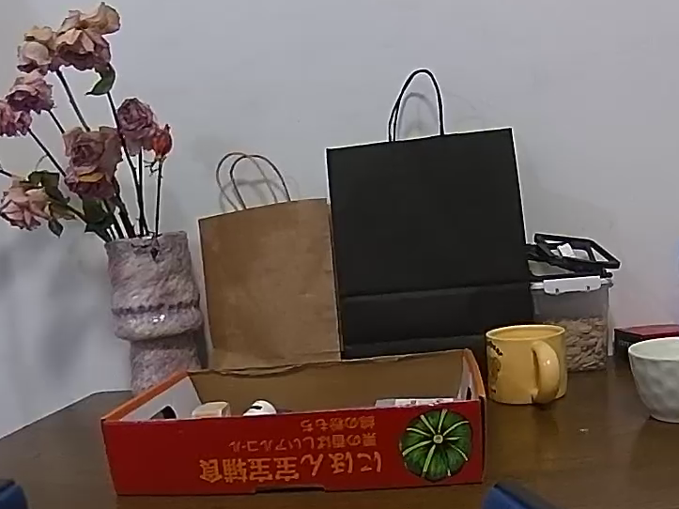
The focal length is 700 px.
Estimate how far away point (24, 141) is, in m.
1.156
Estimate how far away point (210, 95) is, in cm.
105.9
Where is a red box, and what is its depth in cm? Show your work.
Position in the image: (331, 439)
Edge pixels: (105, 444), (482, 415)
Span in the image = √((482 - 105)² + (444 - 415)²) = 378 px
True span ≈ 32.5 cm
Depth = focal length × true span / span in the image = 700 × 32.5 / 378 = 60.2 cm
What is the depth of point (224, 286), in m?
1.044
